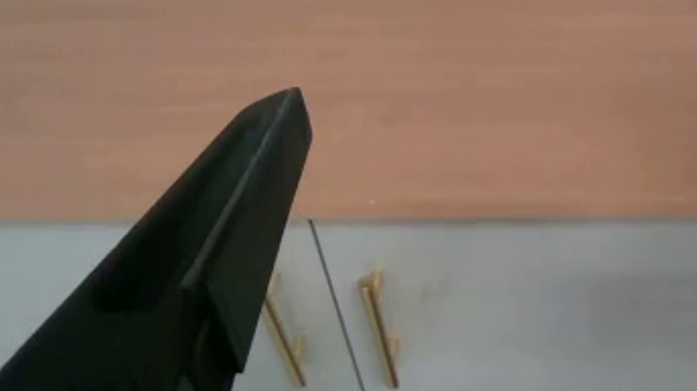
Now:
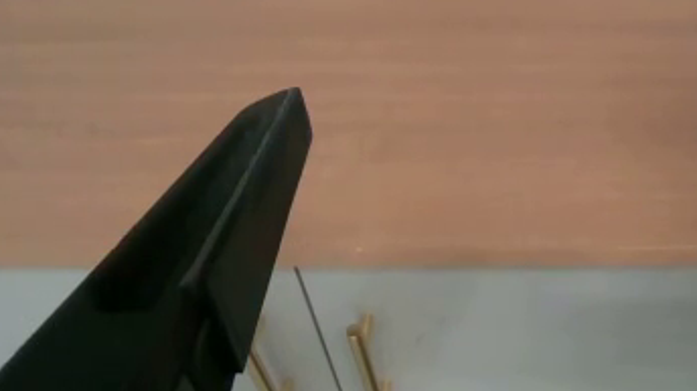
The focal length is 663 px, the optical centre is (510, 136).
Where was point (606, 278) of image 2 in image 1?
[600, 233]
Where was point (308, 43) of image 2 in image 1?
[320, 23]
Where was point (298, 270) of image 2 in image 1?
[313, 223]
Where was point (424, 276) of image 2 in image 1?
[431, 230]
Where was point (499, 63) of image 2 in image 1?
[500, 41]
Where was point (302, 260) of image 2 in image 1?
[317, 214]
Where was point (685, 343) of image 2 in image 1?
[675, 299]
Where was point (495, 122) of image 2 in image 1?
[496, 93]
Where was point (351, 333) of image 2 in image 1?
[363, 285]
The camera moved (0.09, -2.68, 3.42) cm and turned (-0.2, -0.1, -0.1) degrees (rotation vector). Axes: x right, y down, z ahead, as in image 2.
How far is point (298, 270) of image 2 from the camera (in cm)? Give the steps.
Match in image 1: (313, 223)
Lens distortion: small
Without the rotation = (313, 223) rotated by (0.2, 0.1, 0.1) degrees = (314, 220)
Disparity in y = 220 - 270 = -50 px
Pixels from centre = 220 - 136 = 84 px
Depth = (focal length · move down - pixels from centre · move ahead) / disparity = (663 · (-2.68) - 84 · 3.42) / (-50) = (-1776.84 - 287.28) / (-50) = -2064.12 / (-50) = 41.3 cm
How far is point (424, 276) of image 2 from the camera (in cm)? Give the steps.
Match in image 1: (431, 230)
Lens distortion: small
Without the rotation = (431, 230) rotated by (0.2, 0.1, 0.1) degrees = (432, 227)
Disparity in y = 227 - 276 = -49 px
Pixels from centre = 227 - 136 = 91 px
Depth = (focal length · move down - pixels from centre · move ahead) / disparity = (663 · (-2.68) - 91 · 3.42) / (-49) = (-1776.84 - 311.22) / (-49) = -2088.06 / (-49) = 42.6 cm
